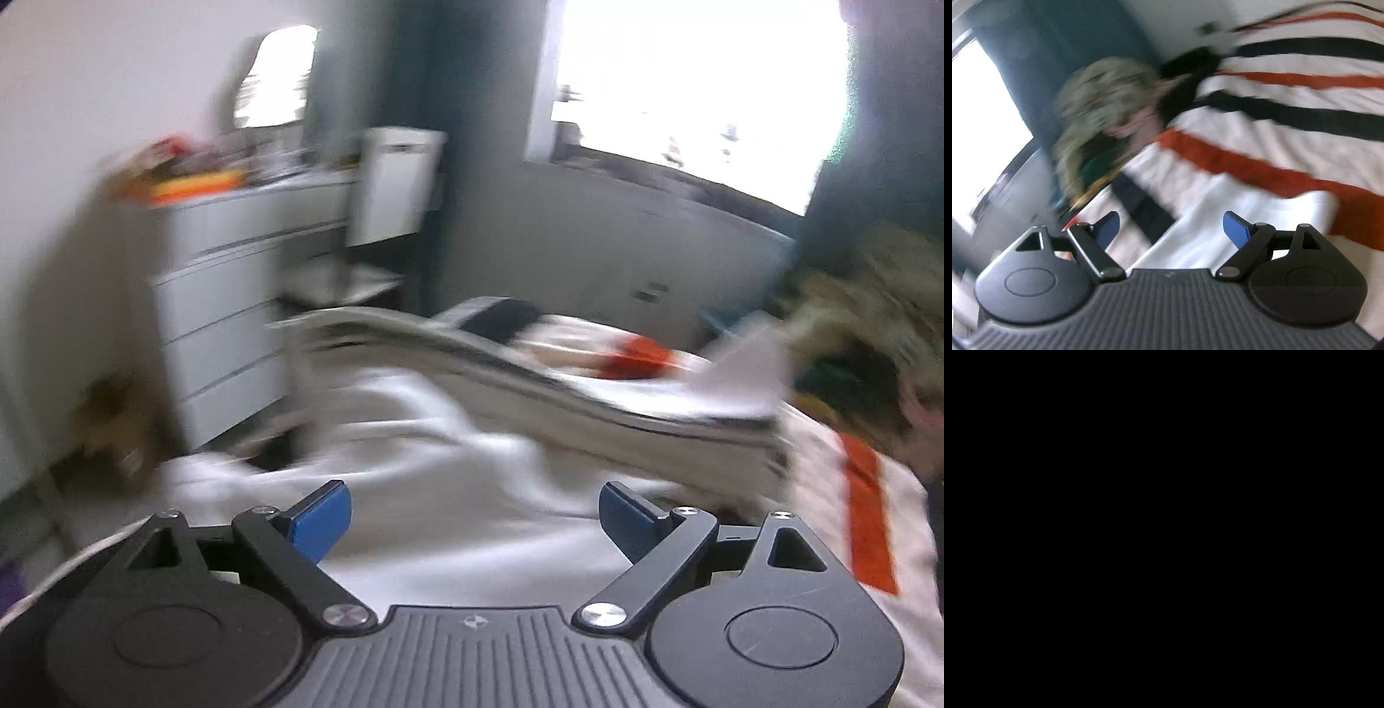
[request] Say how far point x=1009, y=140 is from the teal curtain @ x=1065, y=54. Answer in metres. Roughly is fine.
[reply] 0.86 meters
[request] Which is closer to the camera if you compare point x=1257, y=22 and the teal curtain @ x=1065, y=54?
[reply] point x=1257, y=22
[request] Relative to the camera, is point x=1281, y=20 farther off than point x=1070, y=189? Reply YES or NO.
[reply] NO
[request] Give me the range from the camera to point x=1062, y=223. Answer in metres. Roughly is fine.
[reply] 1.05 meters
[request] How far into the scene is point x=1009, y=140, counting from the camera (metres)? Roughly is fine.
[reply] 1.29 meters
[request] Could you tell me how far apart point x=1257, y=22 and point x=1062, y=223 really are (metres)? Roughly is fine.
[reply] 1.57 meters
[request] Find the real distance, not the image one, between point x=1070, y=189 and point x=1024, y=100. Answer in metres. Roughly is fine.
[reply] 0.81 meters
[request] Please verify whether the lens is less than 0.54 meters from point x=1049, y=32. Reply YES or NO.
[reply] NO
